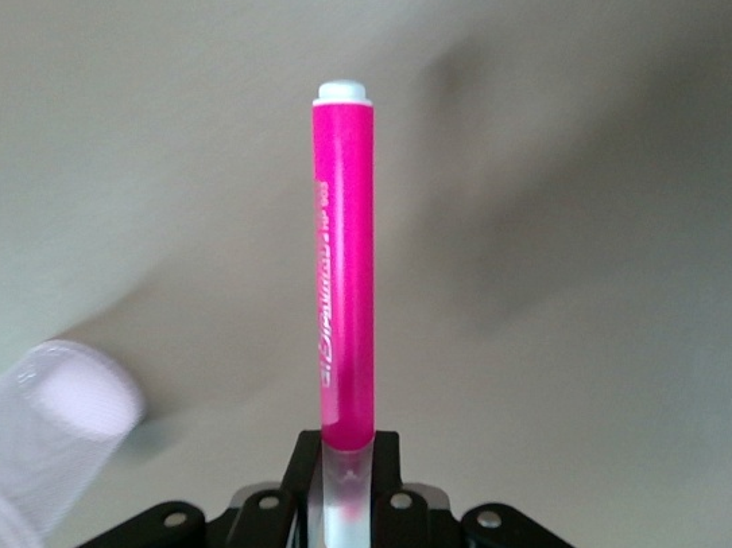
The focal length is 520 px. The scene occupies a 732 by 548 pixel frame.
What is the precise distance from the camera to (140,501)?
0.407 metres

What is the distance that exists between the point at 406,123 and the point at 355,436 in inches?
4.91

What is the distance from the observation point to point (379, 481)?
0.130 meters

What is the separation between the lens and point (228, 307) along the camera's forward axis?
0.281 metres

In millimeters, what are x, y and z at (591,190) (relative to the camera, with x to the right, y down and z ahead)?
(91, -34, 207)

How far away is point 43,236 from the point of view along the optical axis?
0.281 meters

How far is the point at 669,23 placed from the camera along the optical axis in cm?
17.1

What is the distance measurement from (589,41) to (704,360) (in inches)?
6.17

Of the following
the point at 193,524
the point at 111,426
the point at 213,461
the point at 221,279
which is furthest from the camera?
the point at 213,461

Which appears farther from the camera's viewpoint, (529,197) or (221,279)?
(221,279)

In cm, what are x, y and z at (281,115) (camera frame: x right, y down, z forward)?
(-3.5, -6.6, 21.7)

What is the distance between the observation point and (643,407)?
259mm

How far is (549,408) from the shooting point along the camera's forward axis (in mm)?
273

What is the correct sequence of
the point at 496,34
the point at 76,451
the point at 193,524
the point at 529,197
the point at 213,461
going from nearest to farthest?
the point at 193,524 < the point at 496,34 < the point at 529,197 < the point at 76,451 < the point at 213,461

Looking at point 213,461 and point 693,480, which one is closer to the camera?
point 693,480

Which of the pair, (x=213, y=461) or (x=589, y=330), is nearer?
(x=589, y=330)

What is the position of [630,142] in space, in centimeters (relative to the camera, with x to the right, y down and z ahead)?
(10.1, -5.0, 19.4)

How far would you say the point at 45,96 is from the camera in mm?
235

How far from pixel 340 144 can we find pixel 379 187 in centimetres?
10.2

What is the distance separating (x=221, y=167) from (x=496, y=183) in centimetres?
12.2

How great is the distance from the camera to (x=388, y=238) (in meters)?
0.239

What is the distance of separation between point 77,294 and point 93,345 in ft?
0.125

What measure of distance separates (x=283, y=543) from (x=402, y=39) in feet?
0.552
